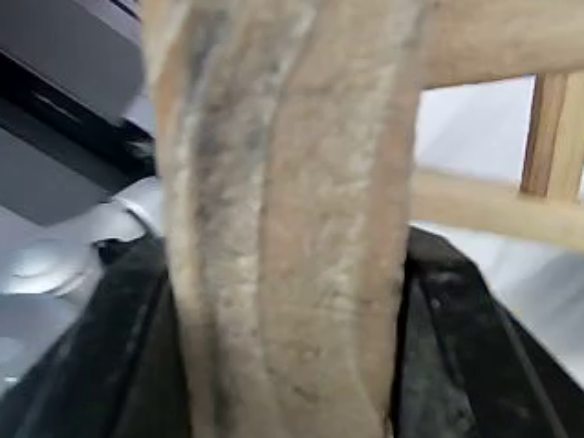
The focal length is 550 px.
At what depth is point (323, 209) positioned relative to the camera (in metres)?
0.07

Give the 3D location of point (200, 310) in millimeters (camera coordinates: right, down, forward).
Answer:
(-12, 12, 73)

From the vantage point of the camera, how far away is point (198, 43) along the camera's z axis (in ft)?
0.21

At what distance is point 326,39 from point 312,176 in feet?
0.05

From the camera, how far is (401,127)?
66mm

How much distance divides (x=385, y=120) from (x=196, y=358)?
40 millimetres

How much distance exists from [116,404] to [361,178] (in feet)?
0.12

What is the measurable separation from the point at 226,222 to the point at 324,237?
0.040 ft

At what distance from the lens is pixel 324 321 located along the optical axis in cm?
7.3

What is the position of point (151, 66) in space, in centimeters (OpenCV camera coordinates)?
(-1.7, -1.8, 6.5)

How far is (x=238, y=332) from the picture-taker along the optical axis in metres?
0.07

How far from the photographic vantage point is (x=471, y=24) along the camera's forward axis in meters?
0.07

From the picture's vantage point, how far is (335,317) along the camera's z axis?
2.86 inches

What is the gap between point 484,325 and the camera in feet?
0.22

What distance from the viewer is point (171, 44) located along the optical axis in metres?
0.06

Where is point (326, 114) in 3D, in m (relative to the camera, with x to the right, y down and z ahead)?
(0.004, -0.012, 0.065)
